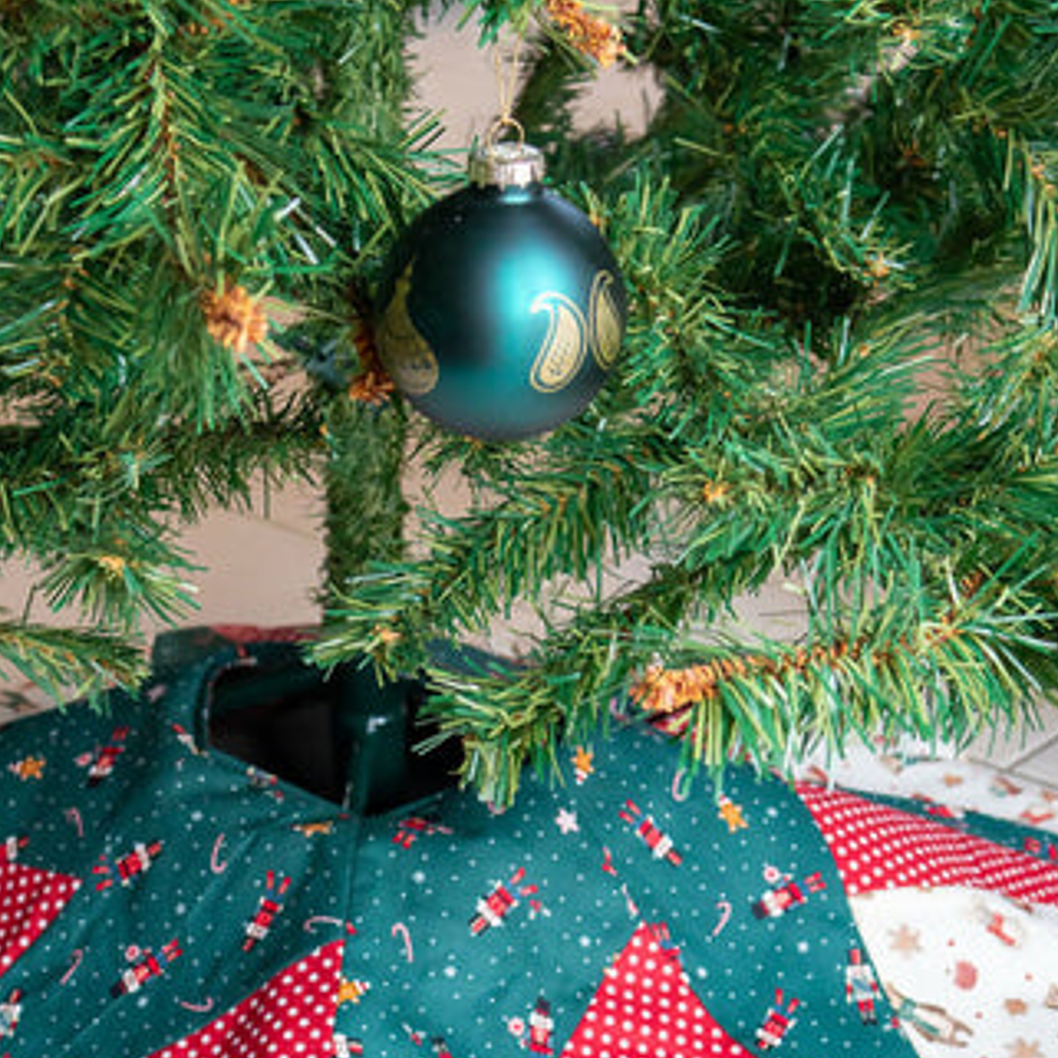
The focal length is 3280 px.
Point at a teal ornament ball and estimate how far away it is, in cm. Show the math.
Location: (502, 304)
Endpoints: (489, 436), (515, 146)
Size in pixels = √((515 - 489)² + (436 - 146)²) = 291 px
Real size ≈ 9.3 cm
Distance = focal length · real size / size in pixels = 3280 · 9.3 / 291 = 104.8 cm
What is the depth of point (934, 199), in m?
1.239
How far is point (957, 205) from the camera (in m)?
1.222
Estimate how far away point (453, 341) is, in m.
1.045
